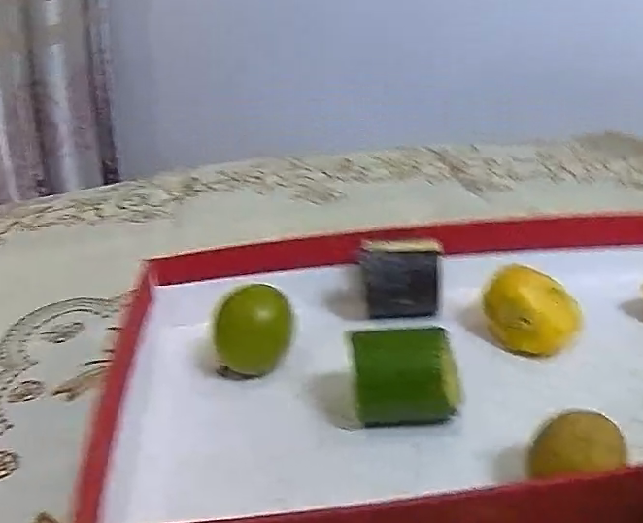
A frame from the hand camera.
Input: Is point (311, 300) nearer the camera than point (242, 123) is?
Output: Yes
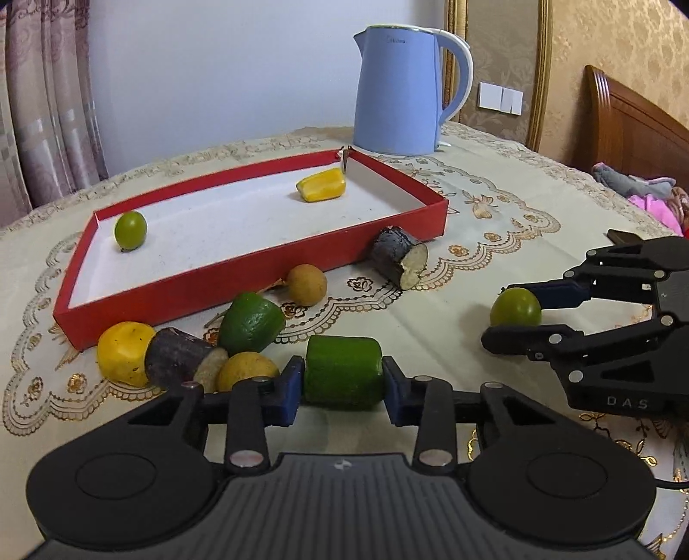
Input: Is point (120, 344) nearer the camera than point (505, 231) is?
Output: Yes
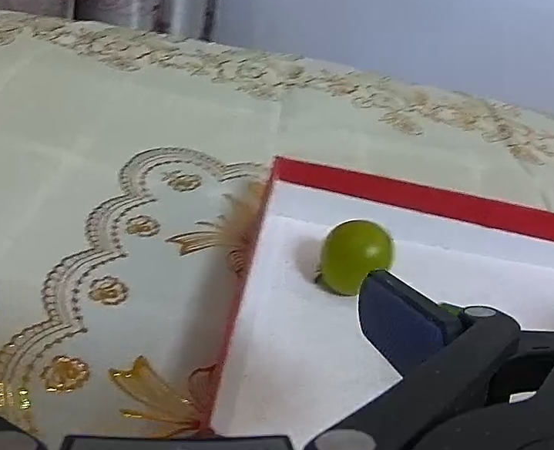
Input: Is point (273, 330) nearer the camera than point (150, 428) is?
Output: No
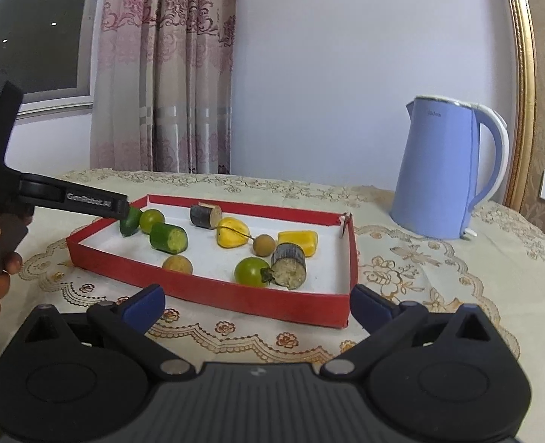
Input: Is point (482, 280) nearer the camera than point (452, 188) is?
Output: Yes
